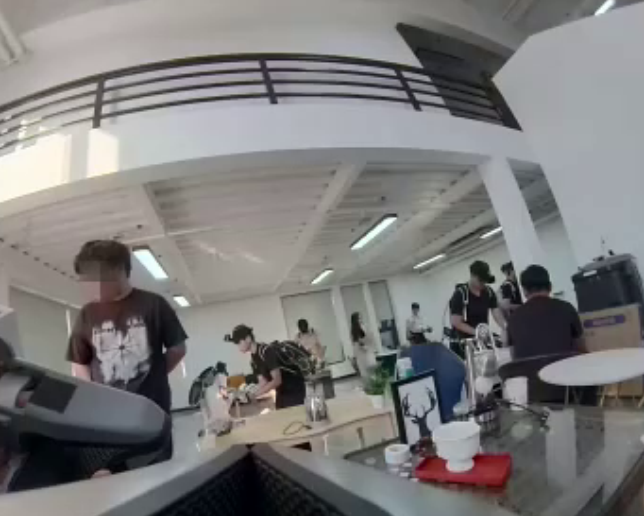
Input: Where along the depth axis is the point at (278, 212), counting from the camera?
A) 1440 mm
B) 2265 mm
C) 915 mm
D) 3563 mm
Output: D
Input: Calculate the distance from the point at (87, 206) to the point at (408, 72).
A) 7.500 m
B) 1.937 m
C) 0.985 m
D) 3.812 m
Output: D
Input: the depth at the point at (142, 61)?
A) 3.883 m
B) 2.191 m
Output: B
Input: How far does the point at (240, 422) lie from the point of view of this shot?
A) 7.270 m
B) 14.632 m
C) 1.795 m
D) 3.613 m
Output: C
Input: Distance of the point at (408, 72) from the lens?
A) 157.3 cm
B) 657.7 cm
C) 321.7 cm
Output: C
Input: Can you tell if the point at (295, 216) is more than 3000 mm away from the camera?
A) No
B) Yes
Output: B
